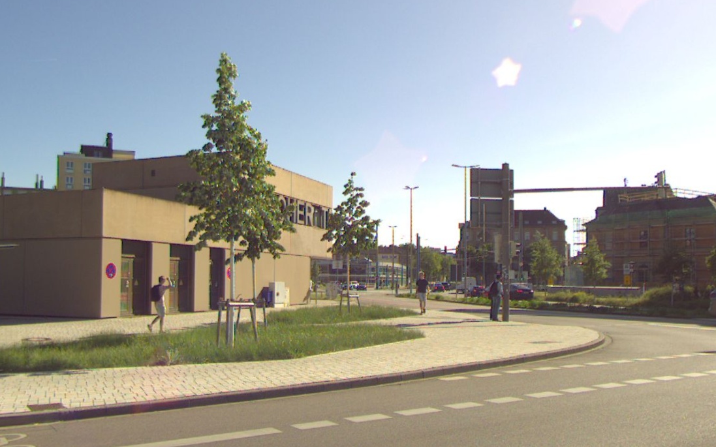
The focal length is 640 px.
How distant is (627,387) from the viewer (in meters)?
8.71

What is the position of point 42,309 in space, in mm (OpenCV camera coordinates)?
(-11906, 3097, 23202)

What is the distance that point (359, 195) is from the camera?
27.0 m

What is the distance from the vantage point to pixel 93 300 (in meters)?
22.3

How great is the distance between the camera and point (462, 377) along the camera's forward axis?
31.7 ft

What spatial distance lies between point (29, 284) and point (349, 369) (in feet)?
60.9

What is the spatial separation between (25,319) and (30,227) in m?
4.77

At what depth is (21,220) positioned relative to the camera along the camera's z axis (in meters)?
23.8

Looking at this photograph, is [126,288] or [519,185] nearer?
[126,288]

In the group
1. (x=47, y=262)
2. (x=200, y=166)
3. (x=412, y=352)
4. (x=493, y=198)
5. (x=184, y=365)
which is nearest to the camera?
(x=184, y=365)

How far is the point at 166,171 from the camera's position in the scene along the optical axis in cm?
3256

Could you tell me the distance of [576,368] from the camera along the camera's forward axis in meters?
10.5

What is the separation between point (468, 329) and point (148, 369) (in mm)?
11199

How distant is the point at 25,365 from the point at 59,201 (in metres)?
14.4

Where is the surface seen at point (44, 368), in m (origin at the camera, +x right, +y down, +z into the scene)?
(-4.99, 2.22, 9.77)

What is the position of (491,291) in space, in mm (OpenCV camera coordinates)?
(5233, 2599, 25968)

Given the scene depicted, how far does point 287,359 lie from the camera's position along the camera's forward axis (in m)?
11.0

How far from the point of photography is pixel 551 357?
12.2 m

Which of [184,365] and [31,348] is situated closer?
[184,365]

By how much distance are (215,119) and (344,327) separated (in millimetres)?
6296

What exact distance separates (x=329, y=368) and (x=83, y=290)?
16.1 meters

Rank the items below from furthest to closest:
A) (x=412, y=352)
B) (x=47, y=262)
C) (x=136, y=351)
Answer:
(x=47, y=262), (x=412, y=352), (x=136, y=351)

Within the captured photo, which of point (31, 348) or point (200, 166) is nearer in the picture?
point (31, 348)
